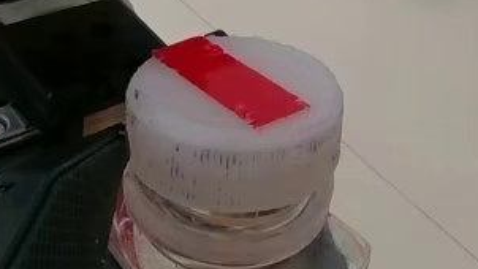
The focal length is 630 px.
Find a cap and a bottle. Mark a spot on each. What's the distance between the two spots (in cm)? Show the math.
Cap: pixel (209, 155), depth ~ 10.1 cm
Bottle: pixel (227, 233), depth ~ 11.0 cm
Gap across the image ~ 1.5 cm
Depth gap = 11.0 - 10.1 = 0.9 cm
Total distance = sqrt(gap across the image**2 + depth gap**2) = sqrt(1.5**2 + 0.9**2) = 1.7 cm
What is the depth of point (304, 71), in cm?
12.3
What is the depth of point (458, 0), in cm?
61.7
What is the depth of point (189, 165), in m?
0.103
